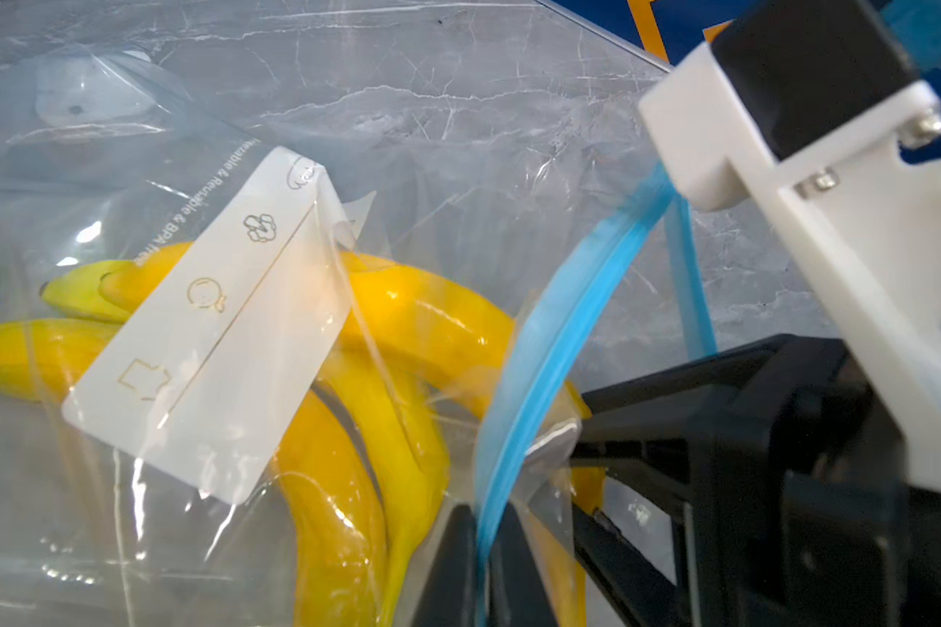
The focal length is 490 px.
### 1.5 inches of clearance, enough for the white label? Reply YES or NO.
NO.

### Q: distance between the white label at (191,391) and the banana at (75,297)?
Approximately 3.7 inches.

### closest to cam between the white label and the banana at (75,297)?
The white label.

